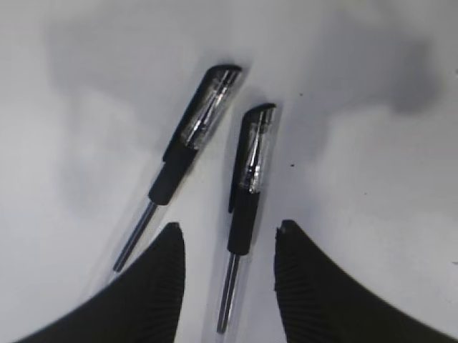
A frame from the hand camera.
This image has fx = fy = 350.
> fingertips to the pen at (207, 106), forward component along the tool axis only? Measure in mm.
I'd say 40 millimetres.
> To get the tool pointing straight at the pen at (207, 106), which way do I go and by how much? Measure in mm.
Adjust 7 millimetres to the left and 33 millimetres up.
